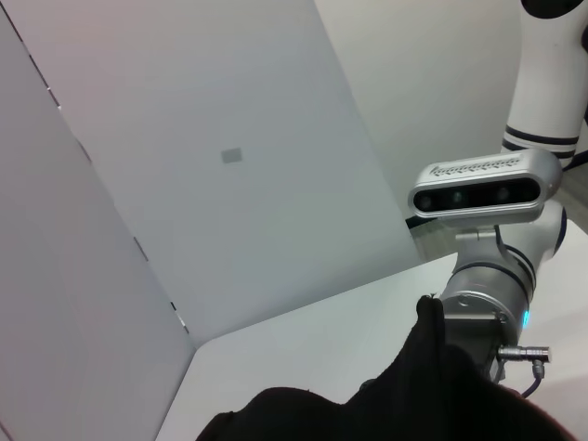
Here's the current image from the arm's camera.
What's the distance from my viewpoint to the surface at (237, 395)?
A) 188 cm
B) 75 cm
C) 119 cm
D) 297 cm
B)

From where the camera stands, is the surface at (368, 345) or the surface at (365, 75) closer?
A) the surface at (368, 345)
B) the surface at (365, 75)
A)

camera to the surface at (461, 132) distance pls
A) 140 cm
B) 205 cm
B)

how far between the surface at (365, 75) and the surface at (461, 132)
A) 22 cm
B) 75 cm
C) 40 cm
C)

